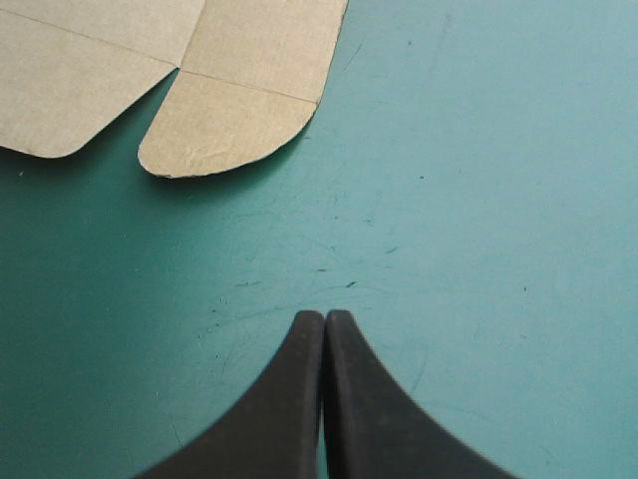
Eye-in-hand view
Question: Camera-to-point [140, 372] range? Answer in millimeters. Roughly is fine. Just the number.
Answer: 266

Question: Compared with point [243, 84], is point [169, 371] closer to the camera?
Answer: Yes.

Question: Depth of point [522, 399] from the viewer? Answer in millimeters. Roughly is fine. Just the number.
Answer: 268

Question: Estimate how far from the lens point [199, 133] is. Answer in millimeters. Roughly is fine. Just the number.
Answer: 311

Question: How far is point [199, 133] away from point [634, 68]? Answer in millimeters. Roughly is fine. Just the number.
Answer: 301

